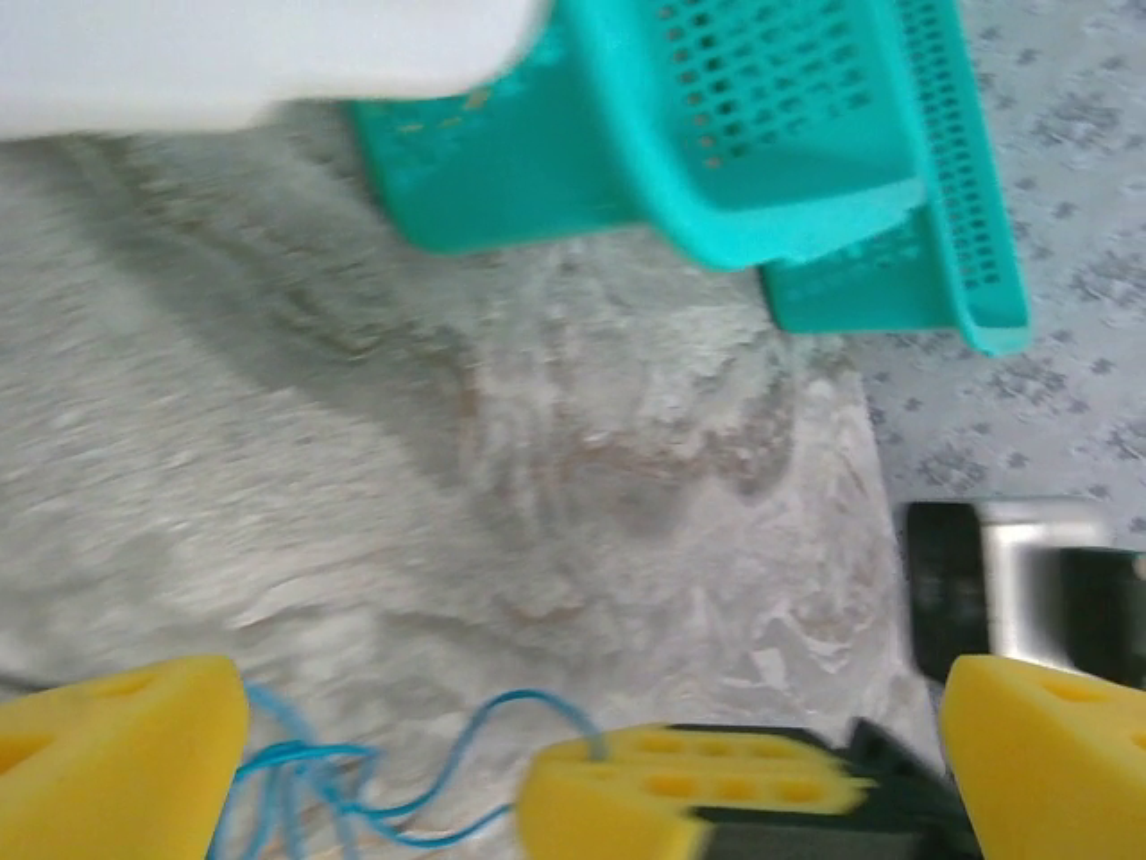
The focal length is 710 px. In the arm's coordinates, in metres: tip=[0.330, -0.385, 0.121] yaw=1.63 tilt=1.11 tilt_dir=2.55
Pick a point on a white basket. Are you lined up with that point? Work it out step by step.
White basket: pixel (85, 63)
Where the gripper would land if it went straight down: (235, 687)
Gap right in the picture: about -0.069 m
Gap up in the picture: about 0.050 m
Picture right, in the arm's axes = (cos(yaw), sin(yaw)) = (cos(1.63), sin(1.63)) = (-0.059, 0.998)
Picture up, in the arm's axes = (-sin(yaw), cos(yaw)) = (-0.998, -0.059)
Move = gap right * picture right + gap up * picture up = -0.069 * (-0.059, 0.998) + 0.050 * (-0.998, -0.059) = (-0.046, -0.072) m
Goal = tip + move = (0.330, -0.385) + (-0.046, -0.072) = (0.284, -0.457) m
Length of the move = sqrt((-0.046)^2 + (-0.072)^2) = 0.085 m
Lined up (within 0.02 m)? 0.085 >= 0.02, so no
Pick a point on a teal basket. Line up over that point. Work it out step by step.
Teal basket: pixel (770, 133)
Where the gripper would land if it went straight down: (235, 687)
Gap right in the picture: about 0.186 m
Gap up in the picture: about 0.249 m
Picture right, in the arm's axes = (cos(yaw), sin(yaw)) = (cos(1.63), sin(1.63)) = (-0.059, 0.998)
Picture up, in the arm's axes = (-sin(yaw), cos(yaw)) = (-0.998, -0.059)
Move = gap right * picture right + gap up * picture up = 0.186 * (-0.059, 0.998) + 0.249 * (-0.998, -0.059) = (-0.259, 0.171) m
Goal = tip + move = (0.330, -0.385) + (-0.259, 0.171) = (0.071, -0.214) m
Length of the move = sqrt((-0.259)^2 + 0.171^2) = 0.310 m
Lined up to begin with (within 0.02 m)? 0.310 >= 0.02, so no
